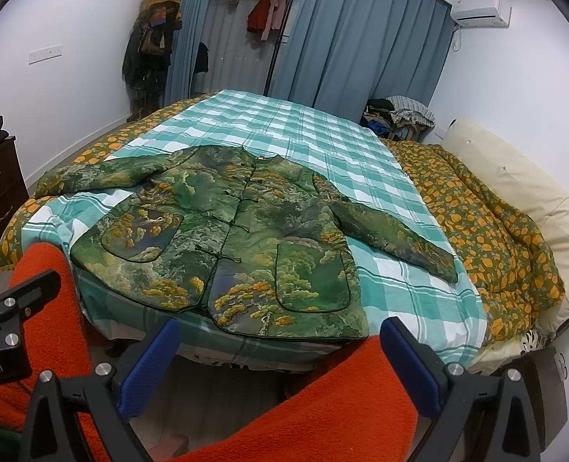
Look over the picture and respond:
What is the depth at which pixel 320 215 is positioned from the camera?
598 millimetres

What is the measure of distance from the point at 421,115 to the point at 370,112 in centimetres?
59.1

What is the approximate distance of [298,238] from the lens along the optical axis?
0.511 metres

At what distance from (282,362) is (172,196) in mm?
442

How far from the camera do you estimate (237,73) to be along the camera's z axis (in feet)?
11.415

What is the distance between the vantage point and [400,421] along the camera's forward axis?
194 millimetres

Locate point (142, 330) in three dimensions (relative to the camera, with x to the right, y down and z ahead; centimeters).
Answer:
(-25.4, 17.5, 35.2)

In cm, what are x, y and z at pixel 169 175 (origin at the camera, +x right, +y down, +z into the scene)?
(-29.7, -14.8, 56.6)

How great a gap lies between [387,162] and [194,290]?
4.184 ft

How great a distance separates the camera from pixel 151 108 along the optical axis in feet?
7.574

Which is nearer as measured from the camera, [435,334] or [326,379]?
[326,379]

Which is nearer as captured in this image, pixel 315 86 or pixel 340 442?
pixel 340 442

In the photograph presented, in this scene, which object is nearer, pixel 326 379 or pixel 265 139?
pixel 326 379

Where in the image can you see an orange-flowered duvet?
[492,225]

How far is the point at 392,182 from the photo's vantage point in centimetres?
104.9

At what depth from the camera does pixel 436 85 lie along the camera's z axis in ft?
6.791

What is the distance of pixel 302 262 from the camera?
0.459m

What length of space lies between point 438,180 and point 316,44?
1.997 meters

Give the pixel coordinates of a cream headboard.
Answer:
[531, 193]
